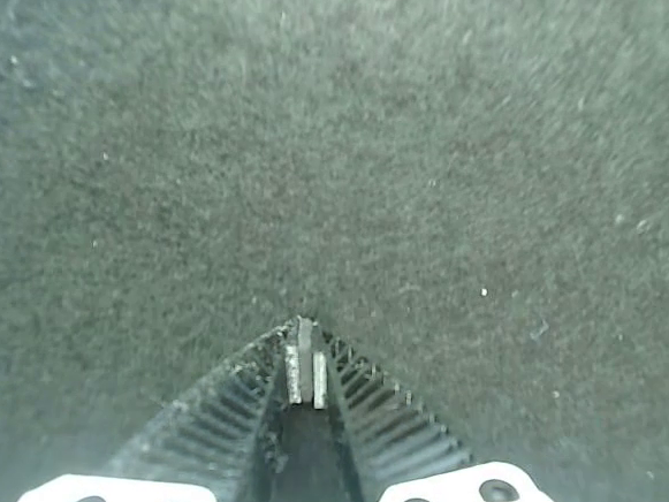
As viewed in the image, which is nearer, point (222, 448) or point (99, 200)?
point (222, 448)

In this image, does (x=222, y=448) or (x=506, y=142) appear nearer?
(x=222, y=448)

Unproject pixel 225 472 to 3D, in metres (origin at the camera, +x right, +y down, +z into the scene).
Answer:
(-0.017, 0.034, 0.082)

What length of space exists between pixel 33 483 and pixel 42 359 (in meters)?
0.031

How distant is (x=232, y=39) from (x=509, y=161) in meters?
0.067

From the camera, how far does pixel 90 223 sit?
0.116 m

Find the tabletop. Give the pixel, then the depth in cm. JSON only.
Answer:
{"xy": [454, 149], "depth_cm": 11.8}

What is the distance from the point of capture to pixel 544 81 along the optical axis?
11.7cm

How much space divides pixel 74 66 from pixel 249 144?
0.040m

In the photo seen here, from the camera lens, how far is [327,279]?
0.121 meters

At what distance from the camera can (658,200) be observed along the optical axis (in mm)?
123

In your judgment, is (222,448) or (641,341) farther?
(641,341)

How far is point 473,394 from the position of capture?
127 mm

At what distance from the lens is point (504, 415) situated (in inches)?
5.04

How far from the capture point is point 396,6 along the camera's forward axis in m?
0.113

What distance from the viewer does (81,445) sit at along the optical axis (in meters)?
0.123

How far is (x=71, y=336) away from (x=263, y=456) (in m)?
0.056

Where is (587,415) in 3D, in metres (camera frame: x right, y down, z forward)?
(0.062, 0.040, 0.129)
